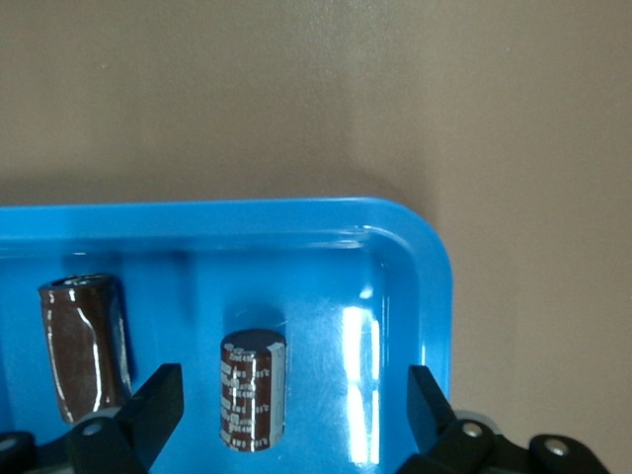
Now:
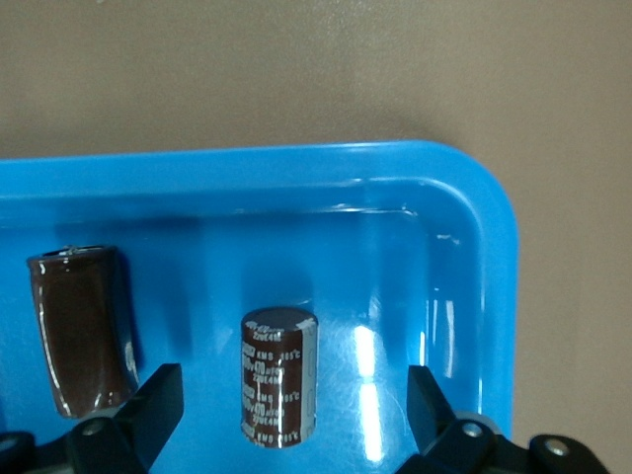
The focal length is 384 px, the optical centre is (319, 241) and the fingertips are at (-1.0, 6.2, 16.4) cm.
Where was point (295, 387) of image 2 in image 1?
[265, 400]
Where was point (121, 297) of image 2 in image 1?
[118, 319]
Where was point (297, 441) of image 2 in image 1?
[267, 446]
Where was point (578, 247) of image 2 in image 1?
[515, 279]
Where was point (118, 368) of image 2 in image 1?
[114, 382]
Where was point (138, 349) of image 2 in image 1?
[132, 362]
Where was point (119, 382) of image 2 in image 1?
[115, 394]
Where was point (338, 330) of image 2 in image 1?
[306, 349]
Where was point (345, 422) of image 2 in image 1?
[311, 429]
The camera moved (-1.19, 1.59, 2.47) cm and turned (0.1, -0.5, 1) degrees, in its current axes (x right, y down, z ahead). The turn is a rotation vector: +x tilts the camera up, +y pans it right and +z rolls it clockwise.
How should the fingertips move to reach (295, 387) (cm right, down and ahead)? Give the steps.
Match in image 1: (265, 400)
Lens distortion: small
Corrected for the turn = (265, 400) rotated by (-0.1, 0.5, -1) degrees = (271, 401)
Shift in x = 271 − 295 = -24 px
Pixels from centre = 271 − 319 = -48 px
Depth = (focal length × move right − pixels from centre × move ahead) / shift = (384 × (-1.19) − (-48) × 2.47) / (-24) = (-456.96 − (-118.56)) / (-24) = -338.4 / (-24) = 14.1 cm
Right of the camera = (x − centre x) × depth / focal length = (295 − 319) × 14.1 / 384 = -0.9 cm
Down from the camera = (y − centre y) × depth / focal length = (387 − 241) × 14.1 / 384 = 5.4 cm
Offset = (right, down, depth) − fingertips = (-0.9, 5.4, 14.1) − (-1.0, 6.2, 16.4) = (0.1, -0.8, -2.3) cm
Would the fingertips close on that exact spot? maybe
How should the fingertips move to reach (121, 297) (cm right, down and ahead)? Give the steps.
Match in image 1: (118, 319)
Lens distortion: small
Corrected for the turn = (118, 319) rotated by (-0.1, 0.5, -1) degrees = (124, 323)
Shift in y = 323 − 297 = 26 px
Pixels from centre = 323 − 241 = 82 px
Depth = (focal length × move down − pixels from centre × move ahead) / shift = (384 × 1.59 − 82 × 2.47) / 26 = (610.56 − 202.54) / 26 = 408.02 / 26 = 15.7 cm
Right of the camera = (x − centre x) × depth / focal length = (121 − 319) × 15.7 / 384 = -8.1 cm
Down from the camera = (y − centre y) × depth / focal length = (297 − 241) × 15.7 / 384 = 2.3 cm
Offset = (right, down, depth) − fingertips = (-8.1, 2.3, 15.7) − (-1.0, 6.2, 16.4) = (-7.1, -3.9, -0.7) cm
Would the fingertips close on that exact spot? no
